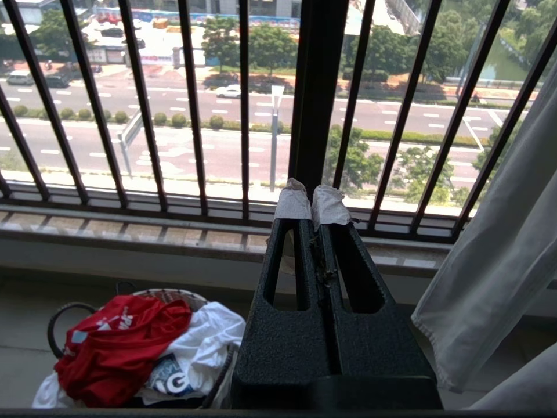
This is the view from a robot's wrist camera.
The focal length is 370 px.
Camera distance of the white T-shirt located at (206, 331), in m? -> 0.827
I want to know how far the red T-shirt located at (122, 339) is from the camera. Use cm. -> 75.7
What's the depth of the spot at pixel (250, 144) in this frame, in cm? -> 102.4
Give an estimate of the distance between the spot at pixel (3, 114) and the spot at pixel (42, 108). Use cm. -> 10.1
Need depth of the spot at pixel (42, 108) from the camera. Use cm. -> 99.0
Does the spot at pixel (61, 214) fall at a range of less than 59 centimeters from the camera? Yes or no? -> No
